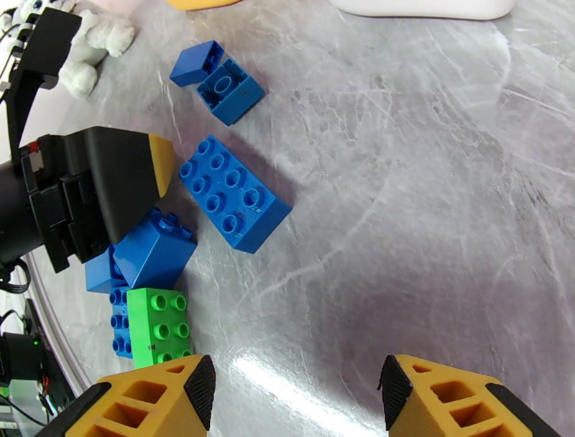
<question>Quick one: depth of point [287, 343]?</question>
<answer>0.139 m.</answer>
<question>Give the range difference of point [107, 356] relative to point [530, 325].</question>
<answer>0.097 m.</answer>
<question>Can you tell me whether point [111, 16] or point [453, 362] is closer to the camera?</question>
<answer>Point [453, 362].</answer>
